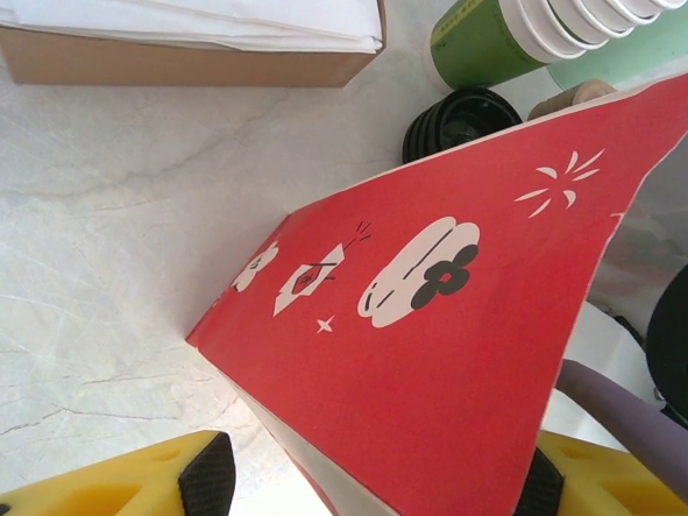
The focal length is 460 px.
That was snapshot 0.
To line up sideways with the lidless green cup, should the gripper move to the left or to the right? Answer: Right.
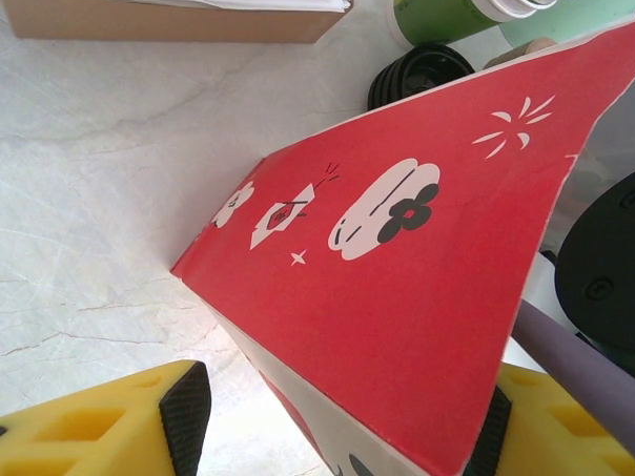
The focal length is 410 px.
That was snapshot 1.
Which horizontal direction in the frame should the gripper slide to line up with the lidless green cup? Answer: Right.
